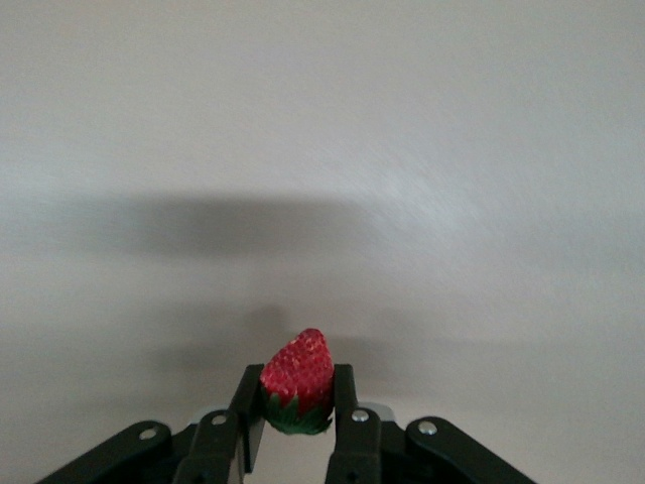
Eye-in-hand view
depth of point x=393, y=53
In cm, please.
Approx. 19 centimetres.
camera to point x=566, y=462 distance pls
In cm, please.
Approx. 20 centimetres.
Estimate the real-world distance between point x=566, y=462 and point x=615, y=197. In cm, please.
Approx. 14 centimetres.
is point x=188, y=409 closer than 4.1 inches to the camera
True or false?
False.
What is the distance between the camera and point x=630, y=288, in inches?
Approx. 8 inches.
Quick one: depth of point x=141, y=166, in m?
Approx. 0.19 metres.
